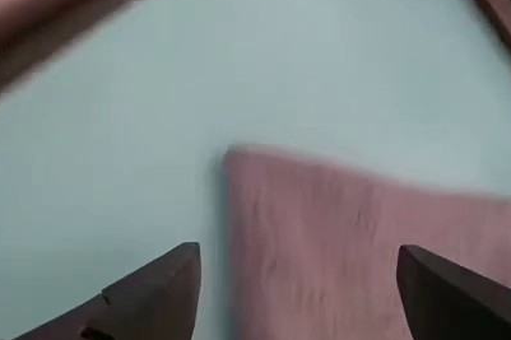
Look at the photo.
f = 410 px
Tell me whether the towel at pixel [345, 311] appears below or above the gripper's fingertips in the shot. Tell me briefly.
In the shot, the towel at pixel [345, 311] is below the gripper's fingertips.
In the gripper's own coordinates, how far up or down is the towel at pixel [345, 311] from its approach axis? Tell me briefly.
The gripper should go 4.9 centimetres down.
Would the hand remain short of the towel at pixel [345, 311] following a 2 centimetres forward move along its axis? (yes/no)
yes
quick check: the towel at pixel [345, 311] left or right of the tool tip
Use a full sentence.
Horizontally, the towel at pixel [345, 311] is offset from the gripper to the right.
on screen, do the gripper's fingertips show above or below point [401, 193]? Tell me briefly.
The gripper's fingertips appear below point [401, 193] in the 2D image.
